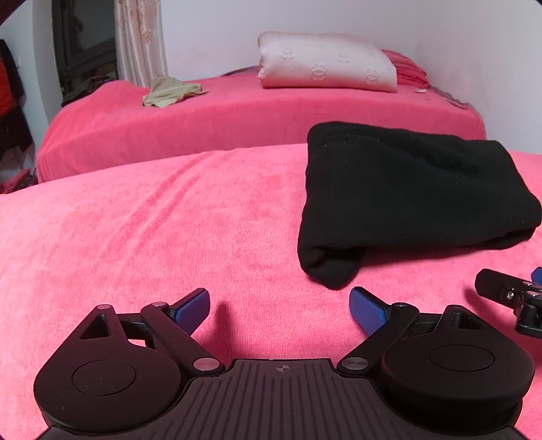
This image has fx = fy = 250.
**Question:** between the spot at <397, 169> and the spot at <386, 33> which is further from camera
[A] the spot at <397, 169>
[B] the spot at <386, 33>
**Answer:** [B] the spot at <386, 33>

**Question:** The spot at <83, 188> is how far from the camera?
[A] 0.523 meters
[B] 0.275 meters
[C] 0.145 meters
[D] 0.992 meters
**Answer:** [B] 0.275 meters

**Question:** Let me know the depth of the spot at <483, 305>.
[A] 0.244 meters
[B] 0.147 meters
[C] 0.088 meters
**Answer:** [B] 0.147 meters

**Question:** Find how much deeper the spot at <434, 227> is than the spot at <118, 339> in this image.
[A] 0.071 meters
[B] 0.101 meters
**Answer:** [B] 0.101 meters

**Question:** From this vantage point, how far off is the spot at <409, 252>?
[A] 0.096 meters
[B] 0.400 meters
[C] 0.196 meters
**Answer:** [C] 0.196 meters

